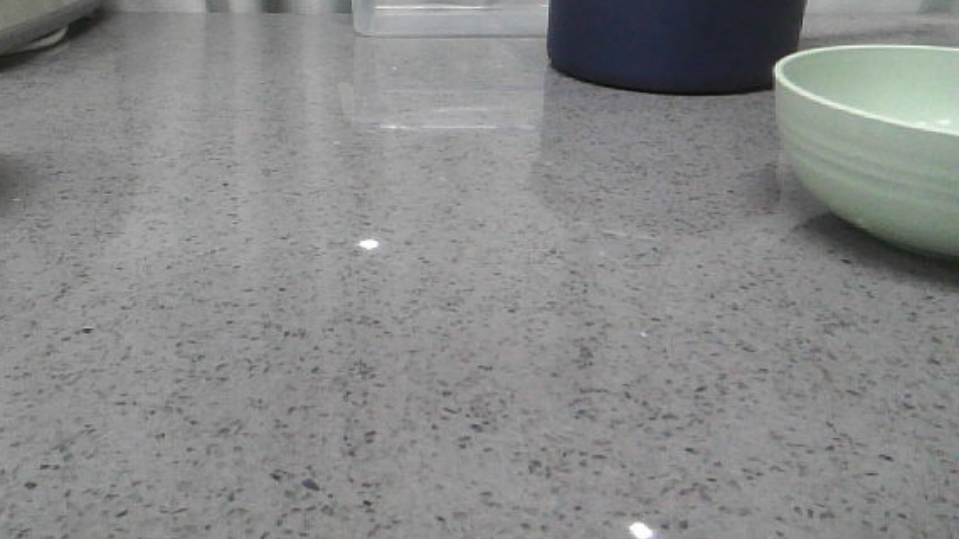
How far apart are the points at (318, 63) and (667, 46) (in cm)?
39.4
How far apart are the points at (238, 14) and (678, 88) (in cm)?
43.4
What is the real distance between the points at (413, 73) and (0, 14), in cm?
29.2
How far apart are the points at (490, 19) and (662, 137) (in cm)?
33.2
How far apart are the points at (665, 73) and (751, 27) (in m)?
0.055
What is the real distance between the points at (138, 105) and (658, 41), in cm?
49.6
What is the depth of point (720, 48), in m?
0.483
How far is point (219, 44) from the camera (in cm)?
83.2
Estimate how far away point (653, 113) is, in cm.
49.6
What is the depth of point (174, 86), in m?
0.769
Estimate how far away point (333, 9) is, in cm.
78.1
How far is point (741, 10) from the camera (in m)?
0.476
